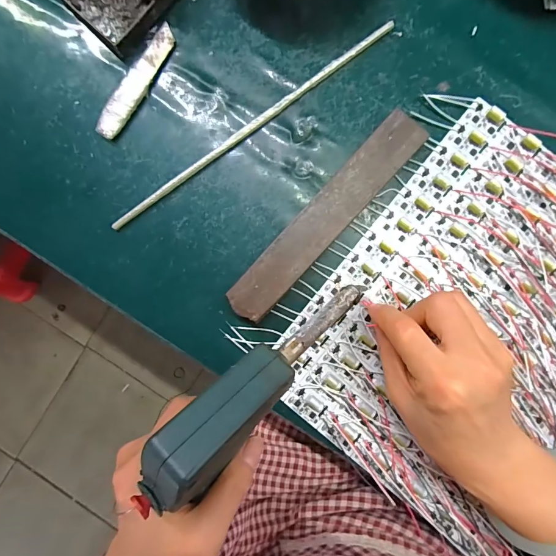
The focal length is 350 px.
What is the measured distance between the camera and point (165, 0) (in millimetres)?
289

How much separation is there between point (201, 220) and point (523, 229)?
0.852 ft

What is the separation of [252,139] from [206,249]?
3.89 inches

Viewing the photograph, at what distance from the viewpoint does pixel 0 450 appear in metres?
1.02

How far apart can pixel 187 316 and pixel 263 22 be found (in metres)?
0.25

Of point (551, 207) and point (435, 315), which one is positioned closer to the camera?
point (435, 315)

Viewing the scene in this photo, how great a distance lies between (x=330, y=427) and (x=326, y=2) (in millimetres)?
350

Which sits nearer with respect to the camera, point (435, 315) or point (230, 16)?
point (435, 315)

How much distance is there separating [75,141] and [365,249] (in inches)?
10.20

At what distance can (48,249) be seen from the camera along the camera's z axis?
28.9 centimetres

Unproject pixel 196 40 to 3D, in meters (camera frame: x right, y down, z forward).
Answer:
(-0.068, -0.199, 0.295)

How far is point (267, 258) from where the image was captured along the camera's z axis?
0.887 feet

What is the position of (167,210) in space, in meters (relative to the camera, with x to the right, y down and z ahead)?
(-0.092, -0.056, 0.289)

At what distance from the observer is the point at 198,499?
0.632 ft

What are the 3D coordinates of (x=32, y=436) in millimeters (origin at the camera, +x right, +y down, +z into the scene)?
(-747, 482, 1028)

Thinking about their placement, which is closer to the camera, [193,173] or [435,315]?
[435,315]

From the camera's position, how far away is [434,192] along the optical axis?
0.934 feet

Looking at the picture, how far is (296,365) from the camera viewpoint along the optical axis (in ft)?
0.93

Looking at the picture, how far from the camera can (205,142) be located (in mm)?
293

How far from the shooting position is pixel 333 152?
0.951 ft
